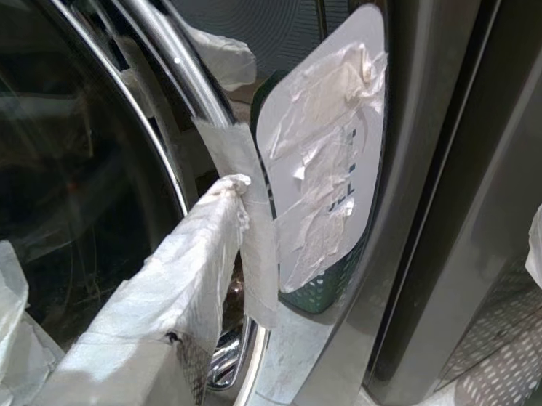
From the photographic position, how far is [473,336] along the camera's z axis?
20.15 inches

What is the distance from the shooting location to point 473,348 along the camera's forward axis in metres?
0.553

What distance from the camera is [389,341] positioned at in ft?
1.560

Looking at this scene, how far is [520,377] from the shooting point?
1.939 feet

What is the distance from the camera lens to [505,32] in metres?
0.210

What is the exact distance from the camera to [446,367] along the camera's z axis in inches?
22.43

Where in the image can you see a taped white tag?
[325, 168]
